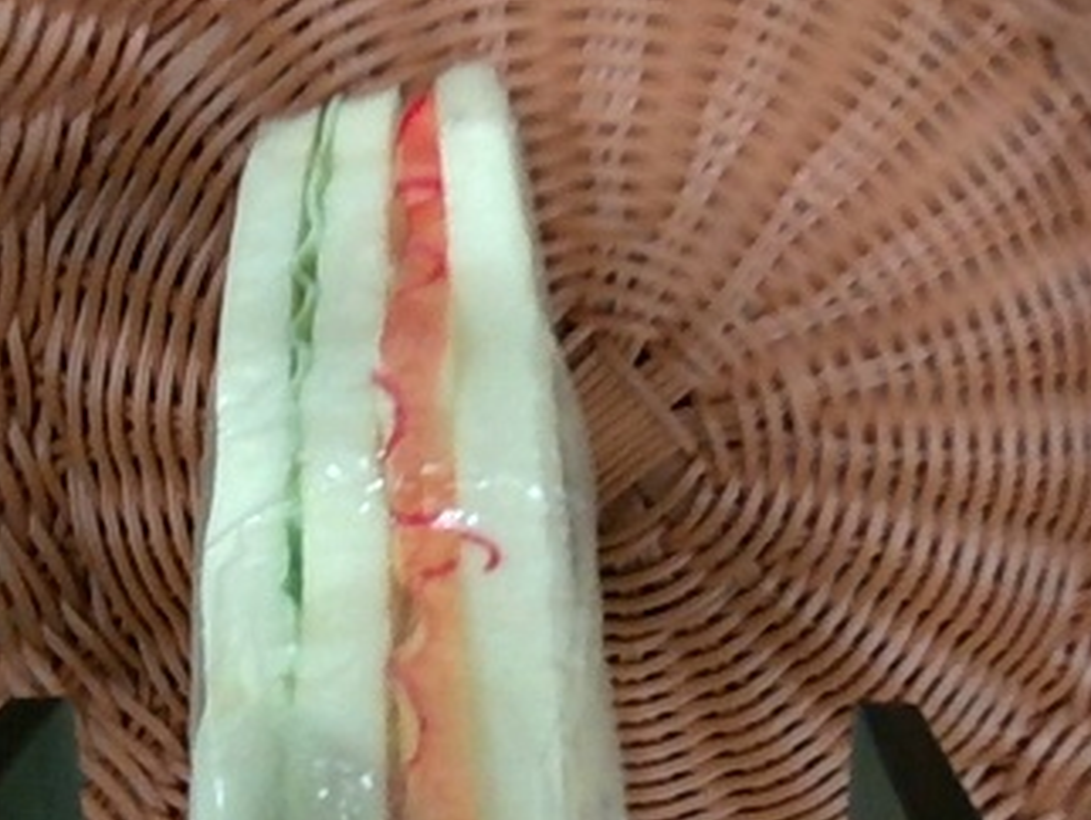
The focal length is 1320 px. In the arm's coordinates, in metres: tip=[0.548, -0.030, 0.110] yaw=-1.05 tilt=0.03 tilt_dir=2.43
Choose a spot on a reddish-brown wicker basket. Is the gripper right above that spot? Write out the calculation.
Reddish-brown wicker basket: at (1072, 154)
Spot straight below the gripper: (478, 700)
Gap right in the image ≈ 0.104 m
Gap up in the image ≈ 0.063 m
Image right, in the arm's axes = (cos(yaw), sin(yaw)) = (cos(-1.05), sin(-1.05)) = (0.498, -0.867)
Image up, in the arm's axes = (-sin(yaw), cos(yaw)) = (0.867, 0.498)
Move = gap right * image right + gap up * image up = 0.104 * (0.498, -0.867) + 0.063 * (0.867, 0.498) = (0.106, -0.059) m
Goal = tip + move = (0.548, -0.030) + (0.106, -0.059) = (0.654, -0.089) m
Distance to move = sqrt(0.106^2 + (-0.059)^2) = 0.121 m
Lined up (within 0.02 m)? 0.121 >= 0.02, so no
